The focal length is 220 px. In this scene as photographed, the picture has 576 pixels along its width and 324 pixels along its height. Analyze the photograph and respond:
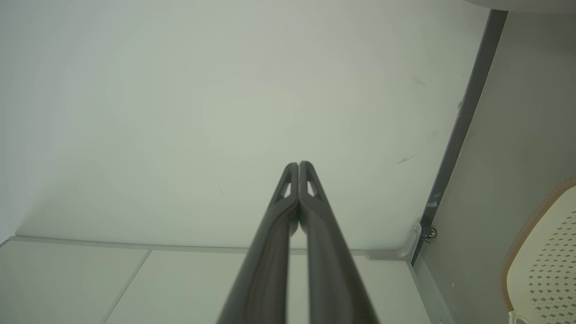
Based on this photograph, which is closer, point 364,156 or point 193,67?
point 193,67

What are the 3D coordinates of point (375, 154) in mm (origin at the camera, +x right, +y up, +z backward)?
(324, 88, -815)

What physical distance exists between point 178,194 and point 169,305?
447 mm

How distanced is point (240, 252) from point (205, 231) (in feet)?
0.646

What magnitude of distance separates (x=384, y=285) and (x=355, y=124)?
0.722 m

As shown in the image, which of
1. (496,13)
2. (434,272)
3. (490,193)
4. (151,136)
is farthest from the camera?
(434,272)

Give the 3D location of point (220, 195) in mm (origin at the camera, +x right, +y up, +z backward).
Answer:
(-286, -72, -940)

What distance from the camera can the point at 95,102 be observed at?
2.369 feet

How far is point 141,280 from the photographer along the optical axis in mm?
952

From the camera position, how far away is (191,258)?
3.434 feet

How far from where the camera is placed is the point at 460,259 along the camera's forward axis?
78.9 centimetres

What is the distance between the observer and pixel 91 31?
1.977 feet

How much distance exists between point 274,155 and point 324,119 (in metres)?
0.223

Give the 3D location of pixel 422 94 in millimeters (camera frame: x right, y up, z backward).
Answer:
(423, 263, -689)

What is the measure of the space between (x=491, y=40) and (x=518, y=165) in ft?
1.169

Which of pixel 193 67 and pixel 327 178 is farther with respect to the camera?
pixel 327 178

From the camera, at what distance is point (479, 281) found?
2.275 feet

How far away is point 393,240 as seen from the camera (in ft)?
3.519

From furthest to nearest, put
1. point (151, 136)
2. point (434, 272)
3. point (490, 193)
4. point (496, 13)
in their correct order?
point (434, 272) > point (151, 136) > point (490, 193) > point (496, 13)

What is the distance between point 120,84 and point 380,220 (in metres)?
1.114

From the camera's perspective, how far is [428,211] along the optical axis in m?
0.950

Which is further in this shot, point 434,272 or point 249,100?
point 434,272

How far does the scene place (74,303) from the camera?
85.8 cm
